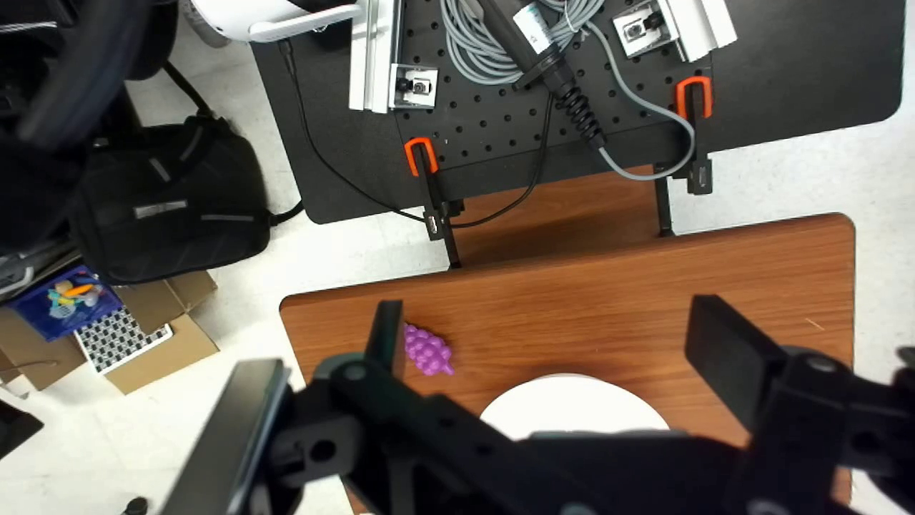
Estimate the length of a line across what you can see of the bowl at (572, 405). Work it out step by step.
Physical span ≈ 15.2 cm
Edge pixels: (485, 409), (642, 399)
Apparent span = sqrt((642 - 485)^2 + (409 - 399)^2) = 157 px
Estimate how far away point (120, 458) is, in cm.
196.5
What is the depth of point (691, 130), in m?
0.47
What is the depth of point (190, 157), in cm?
124.0
